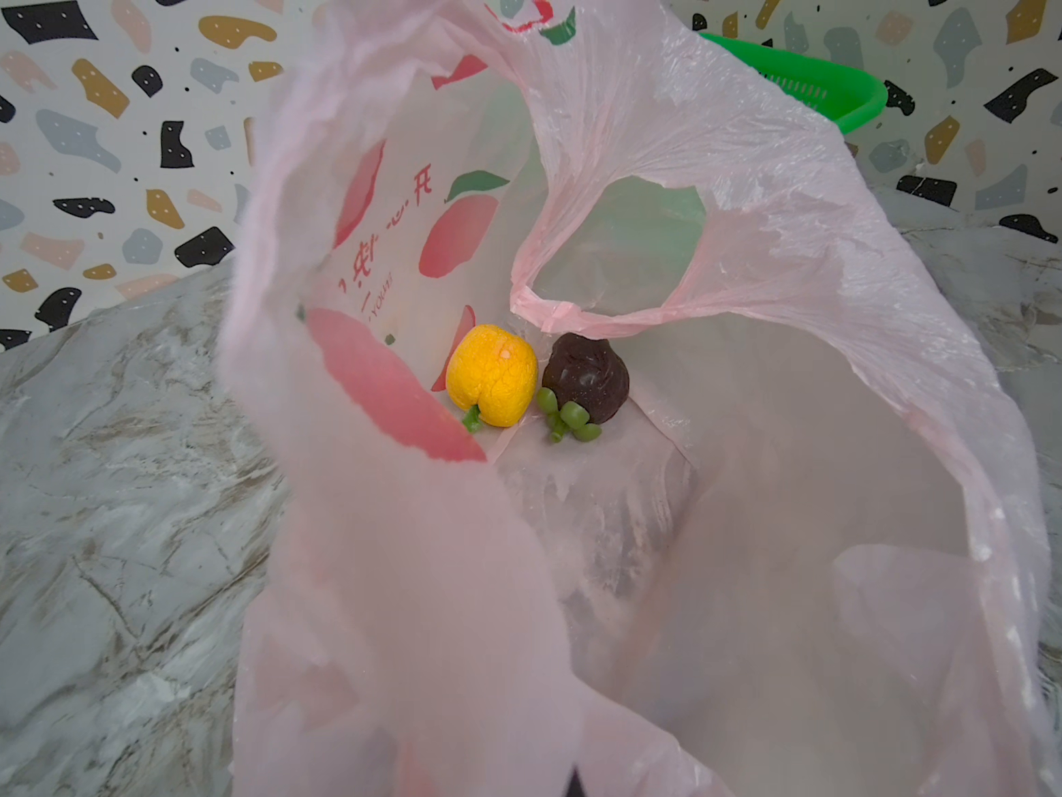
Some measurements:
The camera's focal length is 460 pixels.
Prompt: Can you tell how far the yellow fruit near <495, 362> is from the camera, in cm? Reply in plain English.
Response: In camera coordinates, the yellow fruit near <495, 362> has a depth of 29.7 centimeters.

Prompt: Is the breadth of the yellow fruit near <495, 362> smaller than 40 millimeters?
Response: No

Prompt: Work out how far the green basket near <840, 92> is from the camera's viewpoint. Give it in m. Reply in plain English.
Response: The camera is separated from the green basket near <840, 92> by 0.428 meters.

